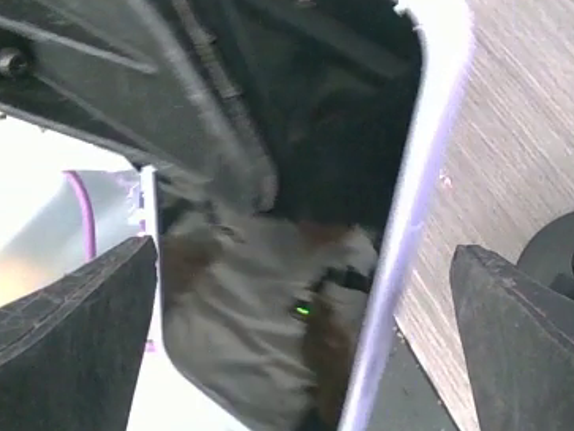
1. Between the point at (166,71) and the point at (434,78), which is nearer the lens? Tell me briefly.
Should be the point at (434,78).
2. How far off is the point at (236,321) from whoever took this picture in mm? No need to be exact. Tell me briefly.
Looks like 171 millimetres.
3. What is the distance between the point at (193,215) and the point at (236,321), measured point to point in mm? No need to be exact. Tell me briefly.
My estimate is 32 millimetres.
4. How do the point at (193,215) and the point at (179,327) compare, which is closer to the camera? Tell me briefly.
I'd say the point at (193,215).
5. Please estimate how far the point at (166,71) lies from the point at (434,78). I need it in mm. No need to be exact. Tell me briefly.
My estimate is 58 millimetres.
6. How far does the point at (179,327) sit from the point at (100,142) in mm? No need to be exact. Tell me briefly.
roughly 68 millimetres
